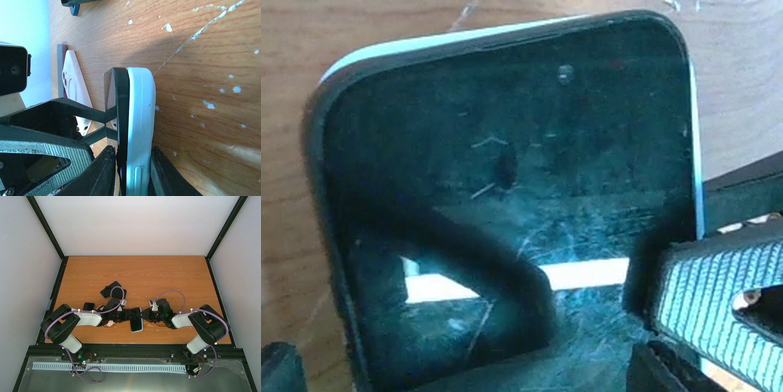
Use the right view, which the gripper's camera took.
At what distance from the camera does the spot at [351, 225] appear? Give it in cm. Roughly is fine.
8 cm.
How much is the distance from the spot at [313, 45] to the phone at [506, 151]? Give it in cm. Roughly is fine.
4 cm.
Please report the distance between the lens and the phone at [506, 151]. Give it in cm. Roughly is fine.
9 cm.
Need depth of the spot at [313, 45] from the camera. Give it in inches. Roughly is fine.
4 in.
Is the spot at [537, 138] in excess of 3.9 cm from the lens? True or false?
True.
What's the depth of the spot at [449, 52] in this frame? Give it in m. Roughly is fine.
0.08 m.
